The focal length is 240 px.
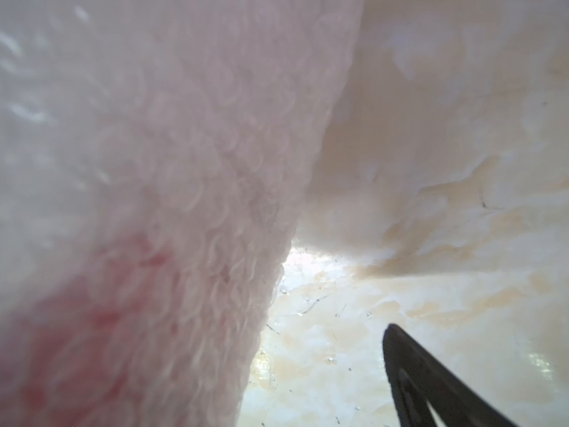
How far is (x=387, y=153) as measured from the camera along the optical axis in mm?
99

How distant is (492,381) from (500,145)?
0.379 feet

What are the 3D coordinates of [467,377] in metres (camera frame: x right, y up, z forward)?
(0.096, -0.080, 0.134)

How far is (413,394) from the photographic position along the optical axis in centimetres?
8.5

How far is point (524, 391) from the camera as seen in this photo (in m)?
0.134

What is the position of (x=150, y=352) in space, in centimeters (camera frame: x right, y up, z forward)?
(-4.0, -3.8, 6.9)

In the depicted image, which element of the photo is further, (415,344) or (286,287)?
(286,287)

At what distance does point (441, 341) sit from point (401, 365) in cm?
5.8

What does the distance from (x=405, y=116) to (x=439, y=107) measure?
0.012m

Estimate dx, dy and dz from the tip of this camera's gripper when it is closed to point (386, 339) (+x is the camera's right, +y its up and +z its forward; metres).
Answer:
(0.044, 0.002, 0.001)

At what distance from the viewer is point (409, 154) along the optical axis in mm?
99

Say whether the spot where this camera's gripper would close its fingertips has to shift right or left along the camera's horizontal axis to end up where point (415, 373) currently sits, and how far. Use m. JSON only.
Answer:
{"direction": "right", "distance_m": 0.046}

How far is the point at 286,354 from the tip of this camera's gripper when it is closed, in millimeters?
53

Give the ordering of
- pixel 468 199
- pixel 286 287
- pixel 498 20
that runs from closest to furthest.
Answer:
pixel 498 20 → pixel 468 199 → pixel 286 287

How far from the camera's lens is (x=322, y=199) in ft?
0.356

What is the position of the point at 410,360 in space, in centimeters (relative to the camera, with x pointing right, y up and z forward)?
(4.0, -4.4, 8.1)

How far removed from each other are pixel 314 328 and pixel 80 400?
10.2 cm

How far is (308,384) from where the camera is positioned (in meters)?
0.148

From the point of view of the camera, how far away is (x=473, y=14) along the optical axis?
0.082 meters

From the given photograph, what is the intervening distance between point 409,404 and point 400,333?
20mm

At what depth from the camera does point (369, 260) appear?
0.382 ft

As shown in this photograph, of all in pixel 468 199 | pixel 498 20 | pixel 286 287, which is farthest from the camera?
pixel 286 287

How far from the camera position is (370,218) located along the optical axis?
0.359 ft

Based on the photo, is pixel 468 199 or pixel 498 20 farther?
pixel 468 199

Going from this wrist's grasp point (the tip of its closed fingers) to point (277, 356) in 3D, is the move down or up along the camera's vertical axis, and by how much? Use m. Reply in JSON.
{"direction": "down", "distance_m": 0.030}

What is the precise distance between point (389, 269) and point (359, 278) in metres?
0.015

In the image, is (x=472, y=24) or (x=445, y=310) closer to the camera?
(x=472, y=24)
